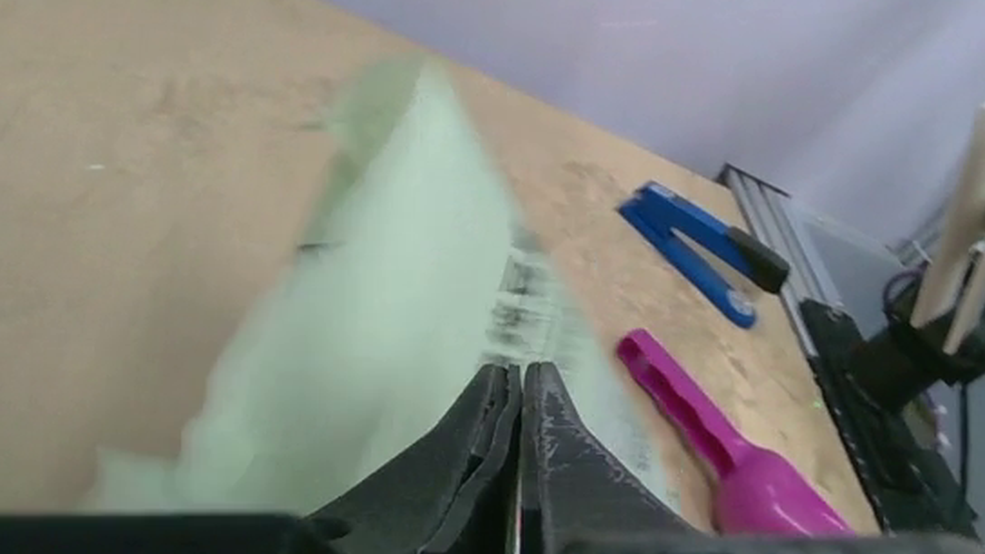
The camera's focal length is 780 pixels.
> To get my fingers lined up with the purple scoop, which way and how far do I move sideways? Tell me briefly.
From here, 13 centimetres to the right.
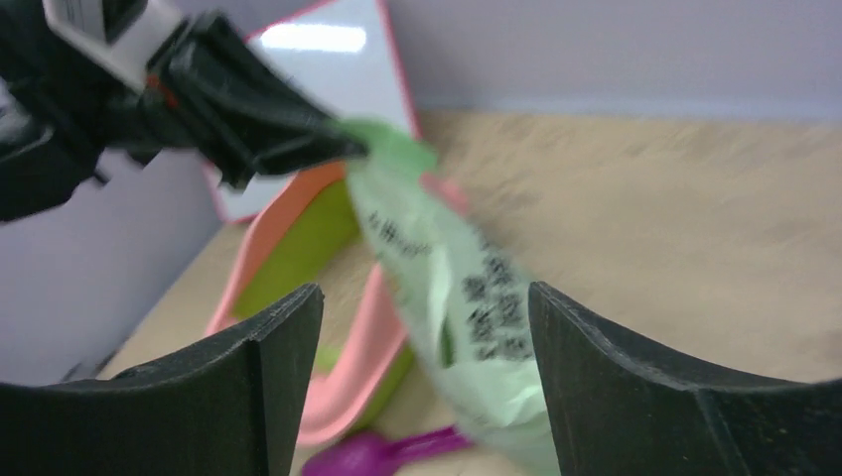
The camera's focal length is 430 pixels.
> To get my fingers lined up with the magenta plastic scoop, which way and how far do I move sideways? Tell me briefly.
From here, 6 centimetres to the left.
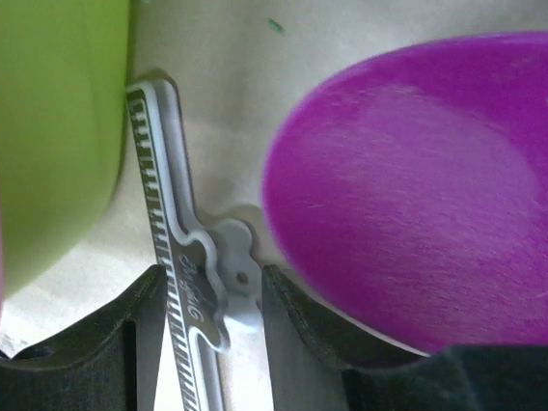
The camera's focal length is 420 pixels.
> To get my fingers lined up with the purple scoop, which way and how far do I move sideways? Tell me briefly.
From here, 7 centimetres to the right.
